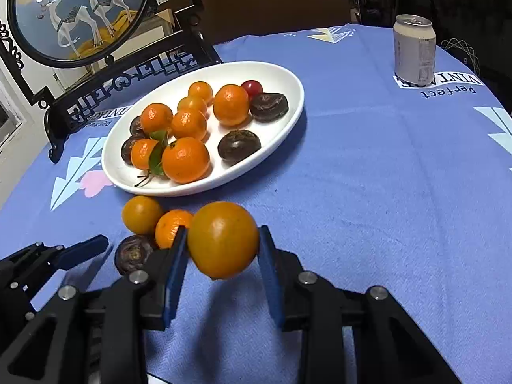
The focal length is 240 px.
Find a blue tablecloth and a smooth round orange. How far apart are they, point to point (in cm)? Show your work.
Blue tablecloth: at (380, 172), depth ≈ 18.0 cm
Smooth round orange: at (223, 240), depth ≈ 10.4 cm
Difference across the image ≈ 14.1 cm
Depth difference = 18.0 - 10.4 = 7.6 cm
Straight-line distance = √(difference across the image² + depth difference²) = √(14.1² + 7.6²) = 16.0 cm
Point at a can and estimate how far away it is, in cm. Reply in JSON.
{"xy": [414, 49], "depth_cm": 20.4}
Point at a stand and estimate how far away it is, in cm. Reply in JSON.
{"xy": [137, 63], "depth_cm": 41.5}
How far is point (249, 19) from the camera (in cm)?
94.6
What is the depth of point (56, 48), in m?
0.34
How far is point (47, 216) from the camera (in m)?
0.29
